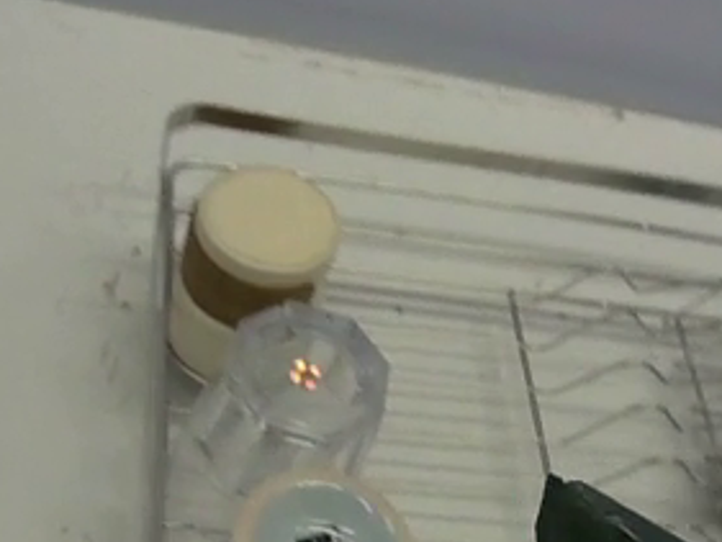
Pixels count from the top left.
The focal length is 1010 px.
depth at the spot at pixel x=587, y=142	73.5 centimeters.
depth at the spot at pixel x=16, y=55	61.7 centimeters.
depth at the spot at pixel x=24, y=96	59.6 centimeters.
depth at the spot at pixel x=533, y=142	71.6 centimeters.
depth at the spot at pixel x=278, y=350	38.8 centimeters.
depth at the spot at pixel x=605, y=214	68.5 centimeters.
